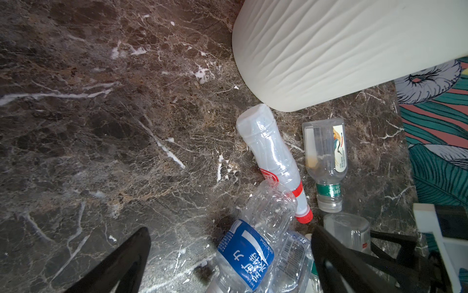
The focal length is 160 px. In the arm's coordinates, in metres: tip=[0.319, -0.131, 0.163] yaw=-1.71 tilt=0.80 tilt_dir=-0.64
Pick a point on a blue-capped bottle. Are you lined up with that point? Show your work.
Blue-capped bottle: pixel (249, 246)
Going straight down, the gripper lands at: (182, 204)
Gap right in the picture ≈ 0.069 m
Gap up in the picture ≈ -0.043 m
Picture right, in the arm's axes = (cos(yaw), sin(yaw)) = (cos(-1.71), sin(-1.71)) = (-0.139, -0.990)
Picture up, in the arm's axes = (-sin(yaw), cos(yaw)) = (0.990, -0.139)
Move = gap right × picture right + gap up × picture up = 0.069 × (-0.139, -0.990) + (-0.043) × (0.990, -0.139) = (-0.052, -0.062) m
New position = tip + move = (0.319, -0.131) + (-0.052, -0.062) = (0.267, -0.193) m
Distance to move = √((-0.052)² + (-0.062)²) = 0.081 m
Lined up (within 0.02 m)? 0.081 ≥ 0.02, so no
